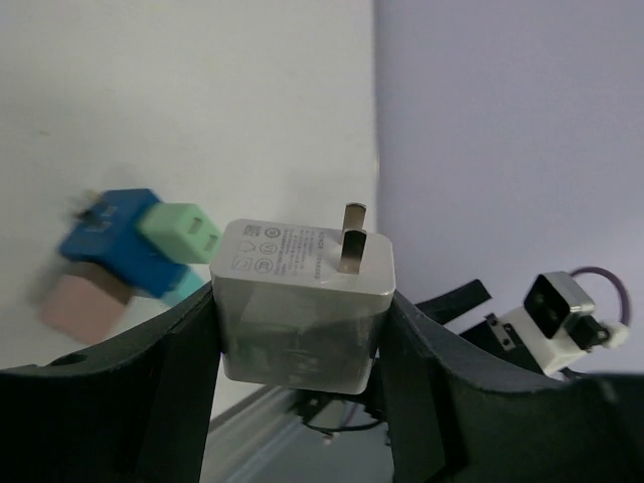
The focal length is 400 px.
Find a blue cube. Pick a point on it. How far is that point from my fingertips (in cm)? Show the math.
Where the fingertips would meet: pixel (304, 291), depth: about 14.9 cm
Blue cube: pixel (106, 238), depth: about 25.8 cm
Forward = object depth - fingertip depth = 25.8 - 14.9 = 10.9 cm
Right of the fingertips: about -13.5 cm
Down from the fingertips: about -2.1 cm
Total distance = sqrt(forward^2 + right^2 + down^2) = sqrt(10.9^2 + (-13.5)^2 + (-2.1)^2) = 17.5 cm
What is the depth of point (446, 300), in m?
0.341
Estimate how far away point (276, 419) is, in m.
0.519
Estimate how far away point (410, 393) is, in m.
0.091
